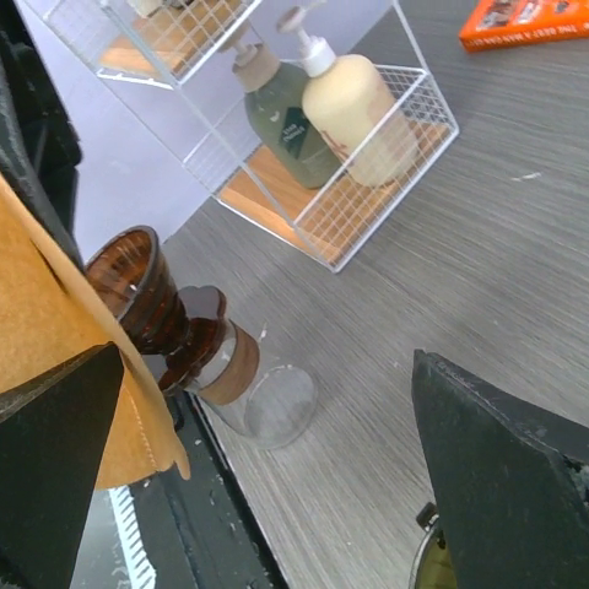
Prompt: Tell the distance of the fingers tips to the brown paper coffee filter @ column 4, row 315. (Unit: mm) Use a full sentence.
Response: From the end effector fingertips to the brown paper coffee filter @ column 4, row 315 it is 70 mm.

